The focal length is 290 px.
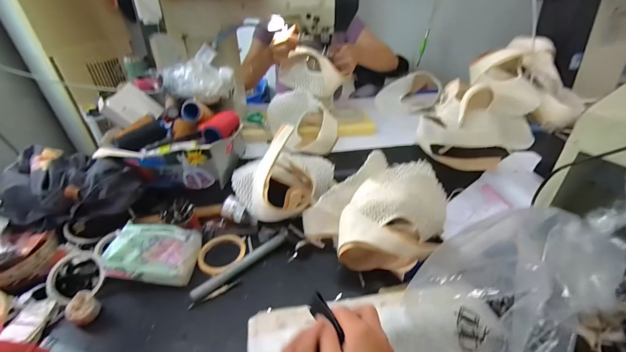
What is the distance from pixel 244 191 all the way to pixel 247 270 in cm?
16.4

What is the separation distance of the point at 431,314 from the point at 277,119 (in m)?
0.598

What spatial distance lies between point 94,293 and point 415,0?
7.684 ft

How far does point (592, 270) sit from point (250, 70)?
38.83 inches

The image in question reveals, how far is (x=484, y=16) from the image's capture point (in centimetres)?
209.7

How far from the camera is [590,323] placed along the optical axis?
428mm

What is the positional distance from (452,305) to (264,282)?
0.321 meters

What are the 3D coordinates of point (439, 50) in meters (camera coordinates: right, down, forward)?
(0.959, -0.949, 2.208)

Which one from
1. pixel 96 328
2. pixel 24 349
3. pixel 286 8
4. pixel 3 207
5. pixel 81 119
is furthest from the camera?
pixel 81 119

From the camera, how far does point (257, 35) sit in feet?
3.582

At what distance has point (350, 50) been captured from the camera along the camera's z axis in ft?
2.960

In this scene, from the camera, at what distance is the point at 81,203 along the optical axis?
583 millimetres

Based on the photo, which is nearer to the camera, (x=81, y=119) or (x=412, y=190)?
(x=412, y=190)

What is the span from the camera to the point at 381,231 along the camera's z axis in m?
0.498

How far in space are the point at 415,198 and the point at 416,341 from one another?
0.226 metres

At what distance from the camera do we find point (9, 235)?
598 millimetres

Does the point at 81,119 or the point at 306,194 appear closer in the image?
the point at 306,194

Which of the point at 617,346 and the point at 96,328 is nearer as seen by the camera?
the point at 617,346

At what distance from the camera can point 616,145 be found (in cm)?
44.6

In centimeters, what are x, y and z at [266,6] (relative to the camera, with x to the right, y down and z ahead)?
(-12.4, -44.9, 77.0)

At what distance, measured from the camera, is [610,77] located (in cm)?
92.9

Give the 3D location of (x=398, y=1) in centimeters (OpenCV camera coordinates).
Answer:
(59.0, -119.6, 199.6)

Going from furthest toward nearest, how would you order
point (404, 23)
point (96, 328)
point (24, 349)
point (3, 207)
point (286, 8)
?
point (404, 23) > point (286, 8) > point (3, 207) > point (96, 328) > point (24, 349)
